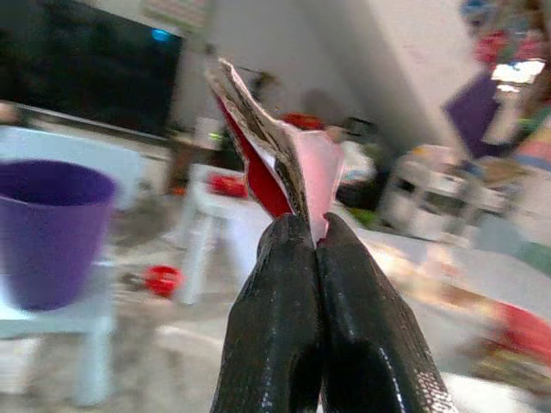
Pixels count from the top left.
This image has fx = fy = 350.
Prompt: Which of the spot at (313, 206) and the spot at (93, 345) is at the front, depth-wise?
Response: The spot at (313, 206)

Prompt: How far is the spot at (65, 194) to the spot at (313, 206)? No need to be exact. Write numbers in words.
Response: Nine hundred sixty-nine millimetres

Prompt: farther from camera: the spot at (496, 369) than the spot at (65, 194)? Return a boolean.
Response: False

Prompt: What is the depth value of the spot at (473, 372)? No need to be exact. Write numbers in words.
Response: Three hundred six millimetres

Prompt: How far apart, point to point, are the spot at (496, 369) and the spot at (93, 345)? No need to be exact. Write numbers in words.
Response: Eight hundred seventy-four millimetres

